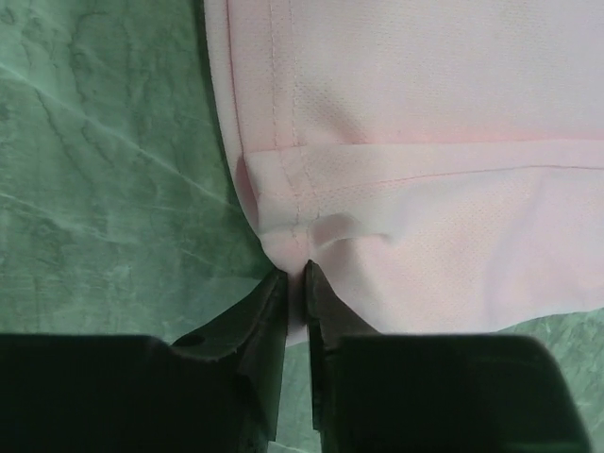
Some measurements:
Question: Pixel 220,339 or pixel 25,121, which one's closer? Return JSON.
Answer: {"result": "pixel 220,339"}

Question: Which one is farther, camera-wise: pixel 518,179 or pixel 355,64? Return JSON.
Answer: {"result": "pixel 518,179"}

Question: How much is the distance from pixel 518,179 to pixel 25,305? Measure in m. Return JSON.
Answer: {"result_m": 0.199}

Question: What depth would a depth sensor at the camera report for pixel 375,165? Measure in m. Return JSON.
Answer: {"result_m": 0.135}

Question: Find the distance between pixel 165,110 and the camera. Measure in m. Return JSON.
Answer: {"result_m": 0.116}

Question: Is pixel 25,305 more than 0.07 metres from where the picture was taken? Return JSON.
Answer: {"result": true}

